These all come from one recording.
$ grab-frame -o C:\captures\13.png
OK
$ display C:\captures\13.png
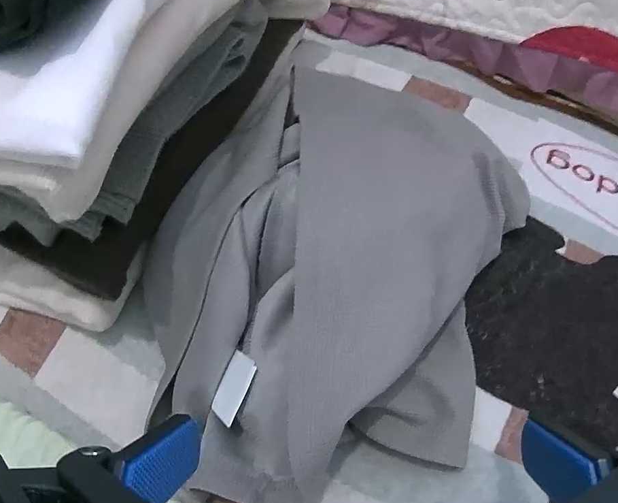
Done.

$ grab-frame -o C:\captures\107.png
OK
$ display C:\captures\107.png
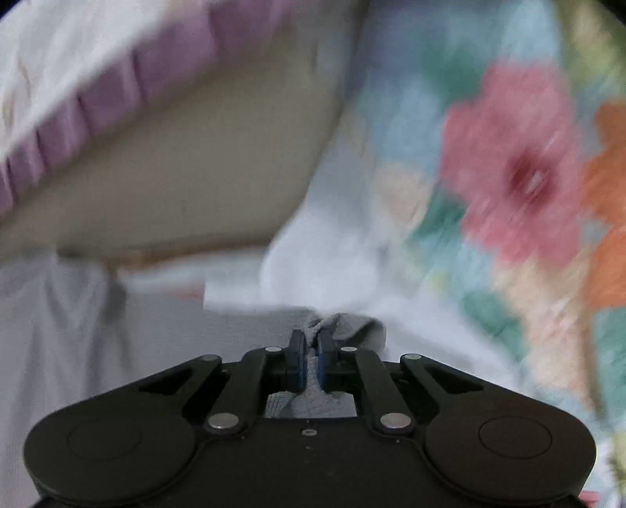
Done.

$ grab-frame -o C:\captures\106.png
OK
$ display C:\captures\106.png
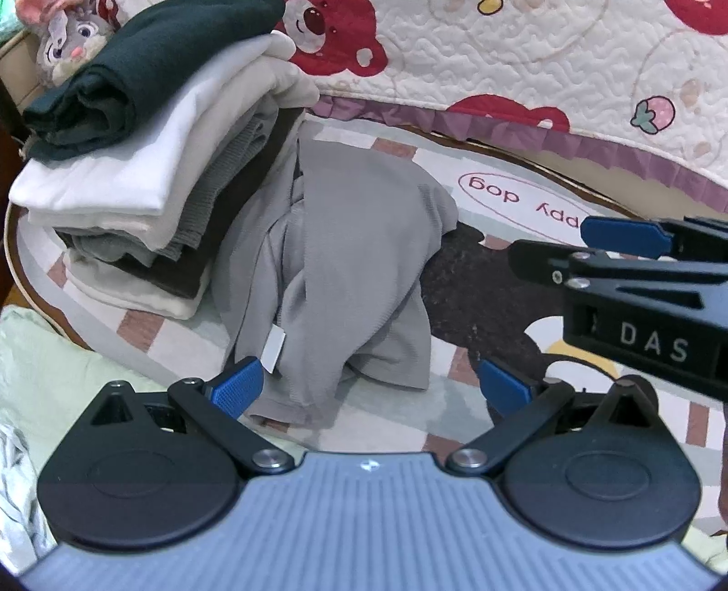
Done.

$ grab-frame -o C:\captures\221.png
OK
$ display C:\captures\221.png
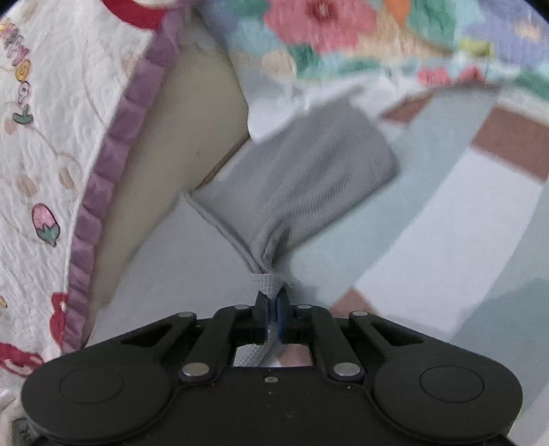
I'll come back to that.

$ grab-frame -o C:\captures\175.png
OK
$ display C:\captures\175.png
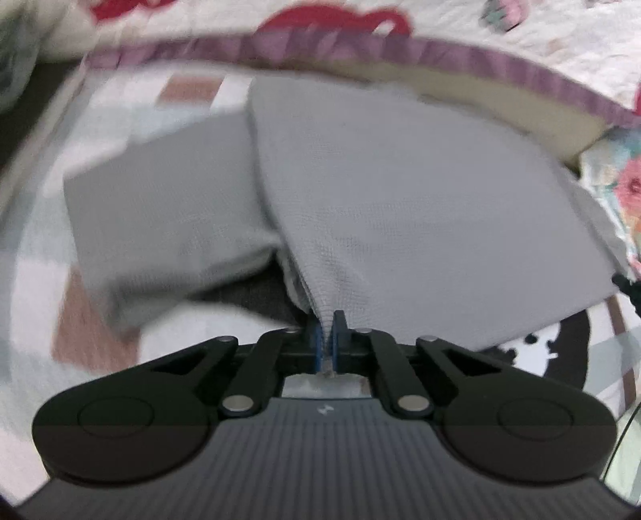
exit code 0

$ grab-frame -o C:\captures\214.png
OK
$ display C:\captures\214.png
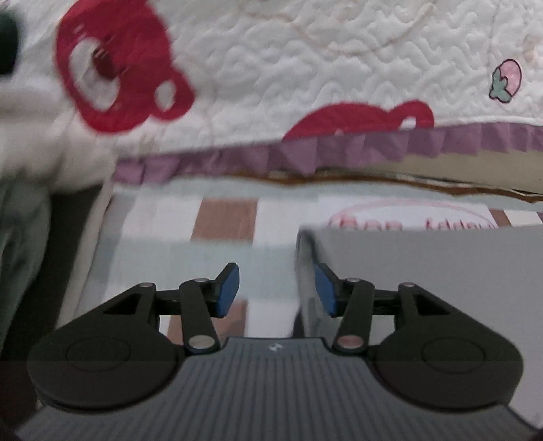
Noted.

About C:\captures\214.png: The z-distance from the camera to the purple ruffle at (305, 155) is 31.2 centimeters.
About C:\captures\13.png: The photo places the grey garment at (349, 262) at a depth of 26.8 centimeters.
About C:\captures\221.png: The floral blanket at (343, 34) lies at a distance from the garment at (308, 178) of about 24.7 centimeters.
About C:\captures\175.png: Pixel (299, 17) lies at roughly 29.1 centimeters from the camera.
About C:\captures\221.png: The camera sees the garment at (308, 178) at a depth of 20.4 centimeters.
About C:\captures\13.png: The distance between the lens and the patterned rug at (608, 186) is 40.6 centimeters.
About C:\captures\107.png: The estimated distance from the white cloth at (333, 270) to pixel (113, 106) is 21.1 centimeters.
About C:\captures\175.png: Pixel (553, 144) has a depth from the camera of 45.4 centimeters.
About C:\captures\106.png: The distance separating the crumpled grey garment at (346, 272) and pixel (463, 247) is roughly 17.6 centimeters.
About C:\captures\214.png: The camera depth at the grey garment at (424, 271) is 22.6 centimeters.
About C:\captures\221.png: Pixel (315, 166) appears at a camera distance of 20.3 centimeters.
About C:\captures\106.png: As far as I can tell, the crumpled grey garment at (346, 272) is 28.1 centimeters from the camera.
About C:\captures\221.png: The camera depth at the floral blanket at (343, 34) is 25.9 centimeters.
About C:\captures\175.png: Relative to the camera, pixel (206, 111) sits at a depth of 27.3 centimeters.
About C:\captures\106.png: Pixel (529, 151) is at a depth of 46.0 centimeters.
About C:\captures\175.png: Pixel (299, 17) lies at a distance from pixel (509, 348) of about 42.5 centimeters.
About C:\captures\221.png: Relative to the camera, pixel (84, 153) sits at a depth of 28.6 centimeters.
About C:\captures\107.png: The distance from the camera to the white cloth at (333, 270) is 21.8 centimeters.
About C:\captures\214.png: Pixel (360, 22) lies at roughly 20.2 centimeters from the camera.
